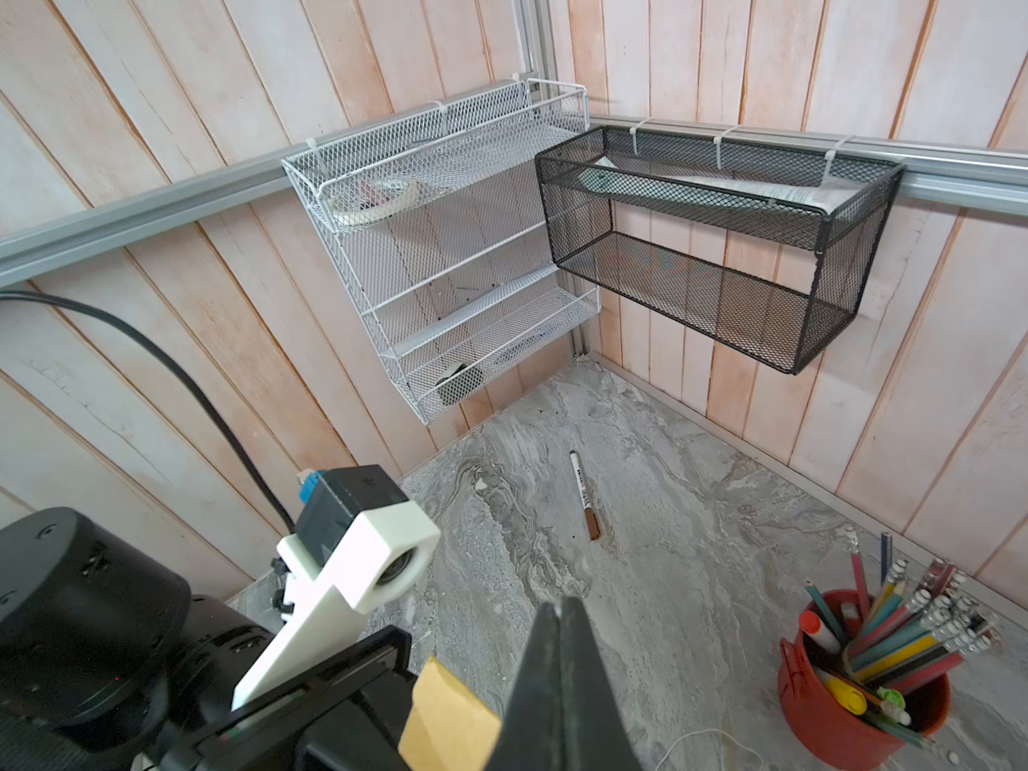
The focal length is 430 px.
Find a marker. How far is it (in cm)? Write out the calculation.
Position in the image: (590, 515)
Edge pixels: (573, 450), (596, 539)
Apparent size = sqrt((596 - 573)^2 + (539 - 450)^2) = 92 px
Actual size: about 13.8 cm
Distance = focal length * actual size / apparent size = 430 * 13.8 / 92 = 64.5 cm
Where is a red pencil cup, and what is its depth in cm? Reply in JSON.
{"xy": [852, 745], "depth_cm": 33.3}
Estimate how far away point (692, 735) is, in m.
0.405
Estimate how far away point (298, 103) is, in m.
0.463
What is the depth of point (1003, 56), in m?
0.299
